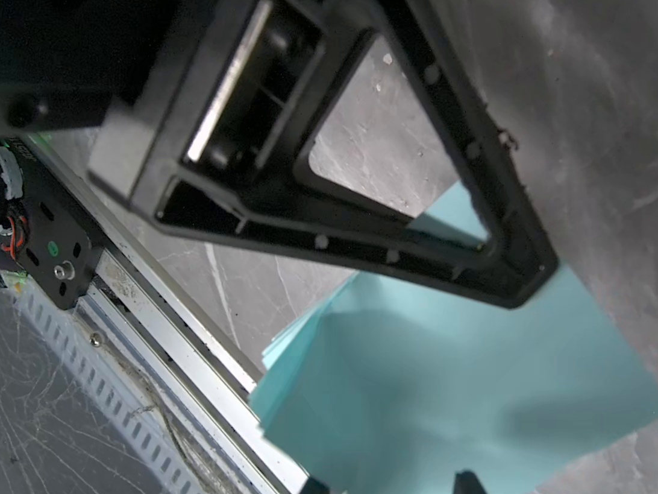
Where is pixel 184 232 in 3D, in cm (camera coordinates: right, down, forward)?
(-2.6, -0.2, 7.9)

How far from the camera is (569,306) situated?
3.38 inches

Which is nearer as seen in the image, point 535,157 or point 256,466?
point 535,157

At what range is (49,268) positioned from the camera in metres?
0.323

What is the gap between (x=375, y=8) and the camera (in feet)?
0.210

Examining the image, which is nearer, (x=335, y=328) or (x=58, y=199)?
(x=335, y=328)

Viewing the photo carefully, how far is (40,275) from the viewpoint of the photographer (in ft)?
1.081

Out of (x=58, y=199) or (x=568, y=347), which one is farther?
(x=58, y=199)

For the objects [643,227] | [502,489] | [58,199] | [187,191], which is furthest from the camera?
[58,199]

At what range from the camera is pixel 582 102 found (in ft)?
0.498

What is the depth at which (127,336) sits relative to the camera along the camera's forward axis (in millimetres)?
312

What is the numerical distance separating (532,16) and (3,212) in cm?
35.8

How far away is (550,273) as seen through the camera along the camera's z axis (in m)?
0.080

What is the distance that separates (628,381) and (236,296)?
0.209 meters

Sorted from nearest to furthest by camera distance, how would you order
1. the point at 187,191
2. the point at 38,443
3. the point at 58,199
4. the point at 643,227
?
the point at 187,191
the point at 643,227
the point at 58,199
the point at 38,443

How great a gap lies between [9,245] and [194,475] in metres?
0.213

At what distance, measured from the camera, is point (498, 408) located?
3.76 inches

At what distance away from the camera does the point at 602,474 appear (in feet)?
0.548

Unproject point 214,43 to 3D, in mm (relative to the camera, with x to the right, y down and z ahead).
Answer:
(-16, -28, 64)

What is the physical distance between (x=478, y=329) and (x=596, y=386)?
0.032 m

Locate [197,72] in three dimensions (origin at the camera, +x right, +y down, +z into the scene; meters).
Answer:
(-0.019, -0.025, 0.066)
